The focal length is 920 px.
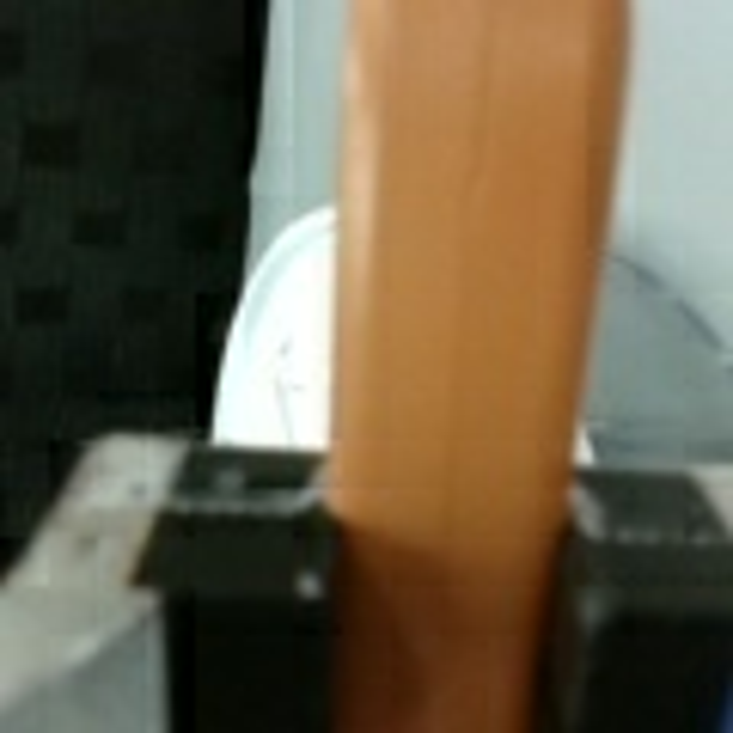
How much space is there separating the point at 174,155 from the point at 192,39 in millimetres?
80

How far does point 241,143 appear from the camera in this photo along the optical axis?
67.9 cm

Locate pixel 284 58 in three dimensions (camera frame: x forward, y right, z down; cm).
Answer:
(58.1, -7.0, -21.0)

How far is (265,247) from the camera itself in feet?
2.061

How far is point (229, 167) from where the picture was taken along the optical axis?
68.6 cm

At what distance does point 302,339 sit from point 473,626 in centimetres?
28.9

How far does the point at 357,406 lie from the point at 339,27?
490 millimetres

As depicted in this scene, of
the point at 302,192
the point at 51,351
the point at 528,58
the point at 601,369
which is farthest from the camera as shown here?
the point at 51,351

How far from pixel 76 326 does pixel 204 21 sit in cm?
24.5

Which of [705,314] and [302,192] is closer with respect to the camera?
[705,314]

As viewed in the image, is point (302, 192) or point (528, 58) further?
point (302, 192)

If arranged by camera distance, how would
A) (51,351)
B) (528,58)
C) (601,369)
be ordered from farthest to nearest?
(51,351), (601,369), (528,58)

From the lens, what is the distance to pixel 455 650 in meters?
0.062

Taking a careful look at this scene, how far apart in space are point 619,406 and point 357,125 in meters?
0.234

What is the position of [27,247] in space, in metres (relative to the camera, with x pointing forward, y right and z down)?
(0.662, -0.261, -0.105)

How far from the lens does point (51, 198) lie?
2.129ft

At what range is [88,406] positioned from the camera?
75.5 centimetres

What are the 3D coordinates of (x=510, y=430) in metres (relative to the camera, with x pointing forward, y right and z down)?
(0.056, 0.007, 0.002)

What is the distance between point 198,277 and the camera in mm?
728

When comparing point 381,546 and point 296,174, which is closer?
point 381,546

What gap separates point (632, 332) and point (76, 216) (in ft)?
1.605

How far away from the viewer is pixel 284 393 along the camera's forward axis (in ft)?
1.204

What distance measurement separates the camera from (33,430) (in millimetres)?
748
